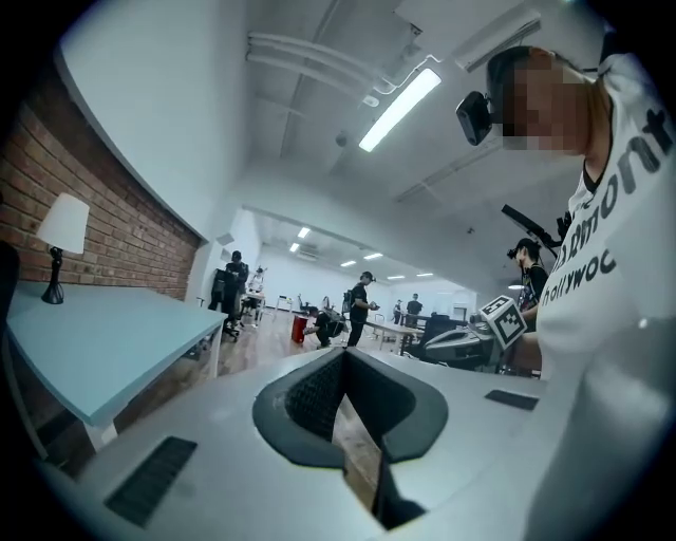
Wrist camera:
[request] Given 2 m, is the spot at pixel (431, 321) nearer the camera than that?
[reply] no
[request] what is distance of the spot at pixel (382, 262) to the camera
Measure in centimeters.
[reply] approx. 500.1 cm
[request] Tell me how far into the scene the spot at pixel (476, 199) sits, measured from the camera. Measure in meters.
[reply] approx. 2.412 m
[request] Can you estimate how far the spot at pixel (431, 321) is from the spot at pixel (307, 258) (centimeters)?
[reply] approx. 404.0 cm
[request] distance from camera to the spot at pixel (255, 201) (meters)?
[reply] approx. 2.208 m
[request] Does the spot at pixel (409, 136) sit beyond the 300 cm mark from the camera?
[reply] no
